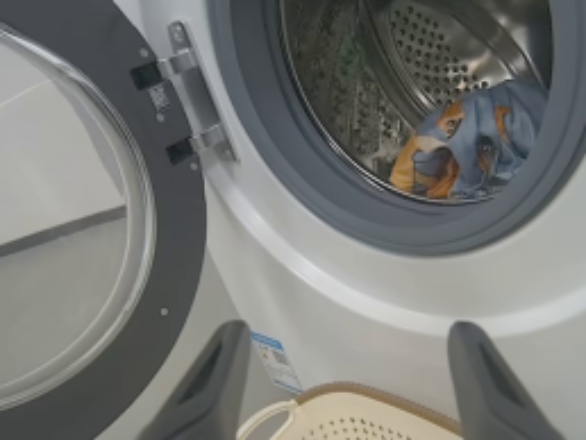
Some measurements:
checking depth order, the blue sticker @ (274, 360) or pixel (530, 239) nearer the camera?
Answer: Pixel (530, 239)
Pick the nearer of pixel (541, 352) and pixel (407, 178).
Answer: Pixel (541, 352)
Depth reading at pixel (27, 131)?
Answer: 16.4 in
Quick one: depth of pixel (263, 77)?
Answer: 18.6 in
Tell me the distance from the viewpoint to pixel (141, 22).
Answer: 18.3 in
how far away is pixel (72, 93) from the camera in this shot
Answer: 16.9 in
